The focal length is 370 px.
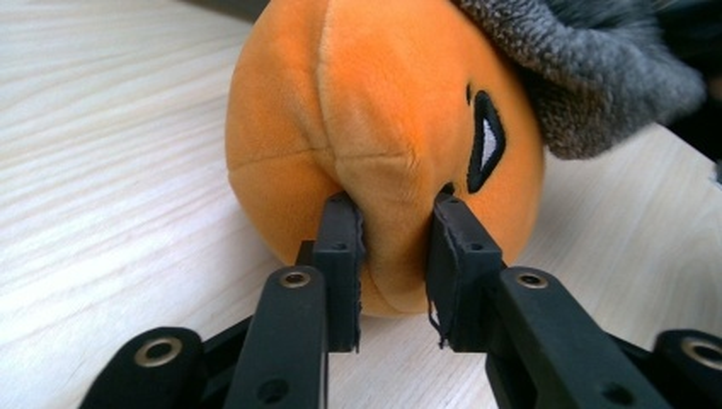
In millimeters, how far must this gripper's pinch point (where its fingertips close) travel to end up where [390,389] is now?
71

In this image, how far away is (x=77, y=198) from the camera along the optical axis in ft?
0.484

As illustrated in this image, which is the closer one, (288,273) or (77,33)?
(288,273)

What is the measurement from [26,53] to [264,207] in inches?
6.94

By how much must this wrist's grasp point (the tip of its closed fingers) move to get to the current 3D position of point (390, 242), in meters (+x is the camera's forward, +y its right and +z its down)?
(-0.019, -0.002, 0.002)

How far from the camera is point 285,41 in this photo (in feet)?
0.284

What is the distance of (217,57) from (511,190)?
0.627 feet

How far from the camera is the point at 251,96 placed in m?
0.093

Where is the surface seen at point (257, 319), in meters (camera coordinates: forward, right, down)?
(0.060, -0.017, 0.019)

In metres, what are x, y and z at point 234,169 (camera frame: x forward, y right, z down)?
(0.104, -0.036, -0.010)

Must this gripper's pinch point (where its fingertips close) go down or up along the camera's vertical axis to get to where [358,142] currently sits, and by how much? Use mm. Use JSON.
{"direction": "up", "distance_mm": 21}

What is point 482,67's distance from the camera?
0.383 feet

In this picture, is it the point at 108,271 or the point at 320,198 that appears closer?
the point at 320,198

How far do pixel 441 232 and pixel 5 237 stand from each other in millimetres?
153

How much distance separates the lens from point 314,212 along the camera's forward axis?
0.100 m

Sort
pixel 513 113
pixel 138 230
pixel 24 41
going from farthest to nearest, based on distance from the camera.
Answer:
1. pixel 24 41
2. pixel 138 230
3. pixel 513 113

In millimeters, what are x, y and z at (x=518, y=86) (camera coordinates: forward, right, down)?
(128, 55, -41)

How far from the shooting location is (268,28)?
0.295 ft

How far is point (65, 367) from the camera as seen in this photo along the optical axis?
0.116m

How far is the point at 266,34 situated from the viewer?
9.0 centimetres

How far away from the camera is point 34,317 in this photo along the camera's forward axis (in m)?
0.121

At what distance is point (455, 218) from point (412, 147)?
2.0cm

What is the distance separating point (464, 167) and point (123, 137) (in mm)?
157

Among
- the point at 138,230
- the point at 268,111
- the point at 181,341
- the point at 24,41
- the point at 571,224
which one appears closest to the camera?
the point at 181,341

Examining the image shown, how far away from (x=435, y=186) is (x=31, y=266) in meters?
0.141

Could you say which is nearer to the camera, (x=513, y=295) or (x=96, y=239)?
(x=513, y=295)

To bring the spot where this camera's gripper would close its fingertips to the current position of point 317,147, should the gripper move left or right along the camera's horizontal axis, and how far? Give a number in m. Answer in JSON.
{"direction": "left", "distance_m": 0.020}
